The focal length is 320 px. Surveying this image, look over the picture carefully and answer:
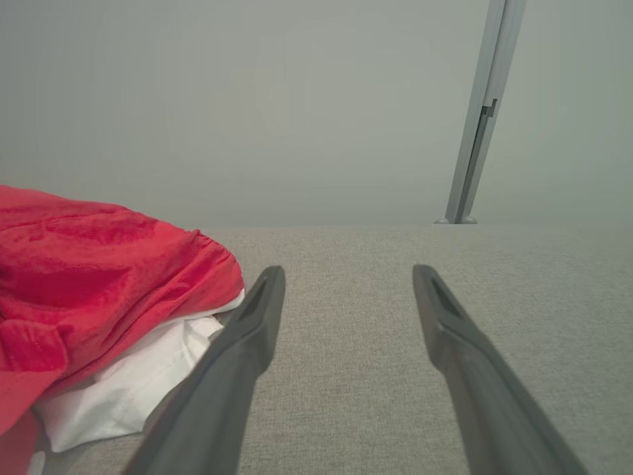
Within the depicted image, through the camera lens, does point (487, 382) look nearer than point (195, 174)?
Yes

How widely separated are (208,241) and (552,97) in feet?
2.36

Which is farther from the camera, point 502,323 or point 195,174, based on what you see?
point 195,174

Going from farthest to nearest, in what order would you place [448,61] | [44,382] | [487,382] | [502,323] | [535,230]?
[448,61] → [535,230] → [502,323] → [44,382] → [487,382]

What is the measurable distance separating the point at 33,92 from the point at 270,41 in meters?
0.43

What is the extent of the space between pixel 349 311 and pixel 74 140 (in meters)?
0.67

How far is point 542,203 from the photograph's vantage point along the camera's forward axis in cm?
73.1

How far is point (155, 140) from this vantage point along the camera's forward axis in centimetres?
66.2

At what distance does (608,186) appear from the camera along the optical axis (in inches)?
27.53

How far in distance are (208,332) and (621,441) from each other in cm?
27.8

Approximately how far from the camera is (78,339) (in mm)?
193

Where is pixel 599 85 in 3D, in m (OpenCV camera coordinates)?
(0.578, -0.316, 0.598)

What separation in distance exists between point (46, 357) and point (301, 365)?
0.471 ft

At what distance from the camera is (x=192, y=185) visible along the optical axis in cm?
70.4

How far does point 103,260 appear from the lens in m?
0.22

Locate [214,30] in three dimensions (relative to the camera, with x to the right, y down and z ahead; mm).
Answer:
(-169, -347, 575)

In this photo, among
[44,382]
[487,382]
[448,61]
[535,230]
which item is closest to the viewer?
[487,382]

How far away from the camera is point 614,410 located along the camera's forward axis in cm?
18.0

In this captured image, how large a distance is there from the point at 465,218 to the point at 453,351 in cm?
76.9

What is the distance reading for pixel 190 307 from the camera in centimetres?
24.0

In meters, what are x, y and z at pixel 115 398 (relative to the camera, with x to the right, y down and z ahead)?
(-0.111, 0.090, 0.187)

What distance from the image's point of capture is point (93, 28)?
572 millimetres

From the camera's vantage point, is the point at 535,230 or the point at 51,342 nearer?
the point at 51,342
